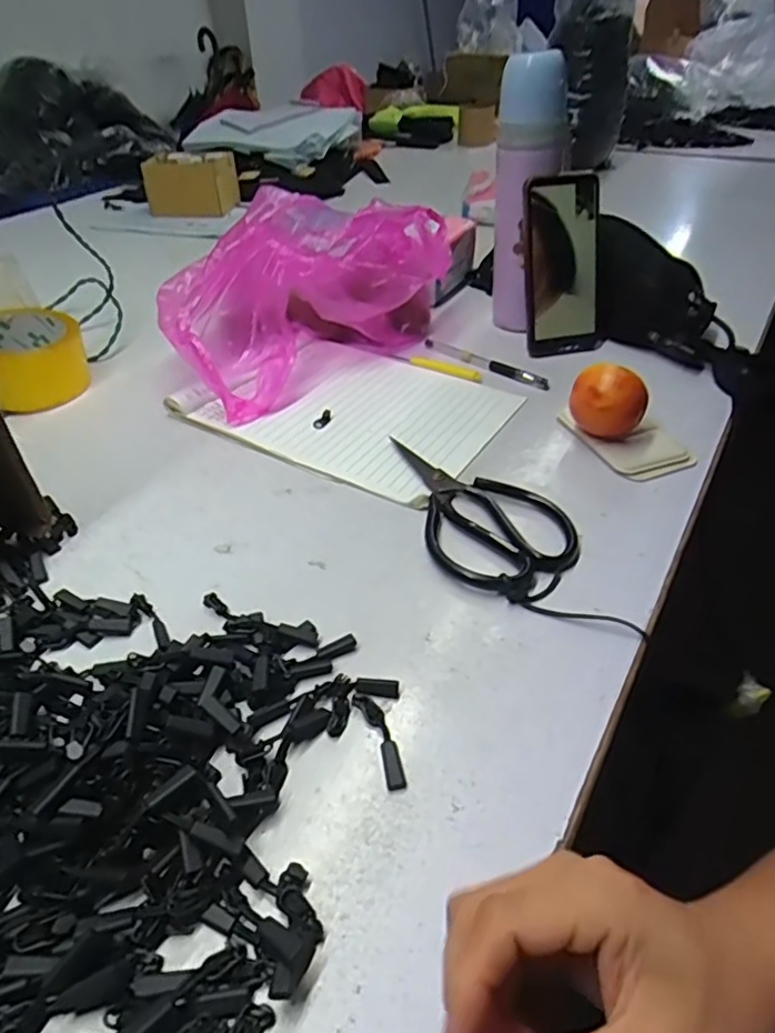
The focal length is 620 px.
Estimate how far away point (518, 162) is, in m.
0.589
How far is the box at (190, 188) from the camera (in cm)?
108.8
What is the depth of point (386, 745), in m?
0.320
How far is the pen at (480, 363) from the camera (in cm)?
62.5
